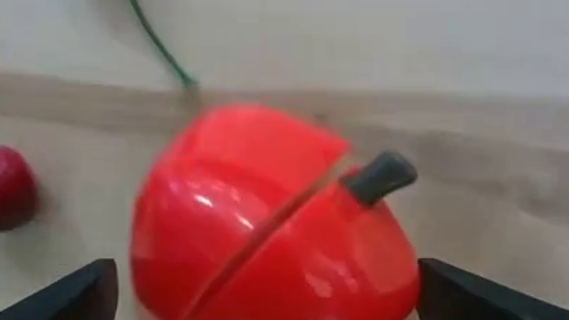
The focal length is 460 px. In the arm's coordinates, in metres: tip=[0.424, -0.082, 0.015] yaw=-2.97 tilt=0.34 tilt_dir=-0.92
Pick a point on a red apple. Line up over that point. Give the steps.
Red apple: at (273, 253)
Where the gripper would land: (280, 276)
Offset right in the image ~ 0.001 m
Offset up in the image ~ 0.011 m
Image right, in the arm's axes = (cos(yaw), sin(yaw)) = (cos(-2.97), sin(-2.97)) = (-0.985, -0.171)
Image up, in the arm's axes = (-sin(yaw), cos(yaw)) = (0.171, -0.985)
Move = offset right * image right + offset up * image up = 0.001 * (-0.985, -0.171) + 0.011 * (0.171, -0.985) = (0.001, -0.011) m
New position = tip + move = (0.424, -0.082) + (0.001, -0.011) = (0.425, -0.093) m
Length of the move = sqrt(0.001**2 + (-0.011)**2) = 0.011 m
Lined up to begin with (within 0.02 m)? 0.011 < 0.02, so yes
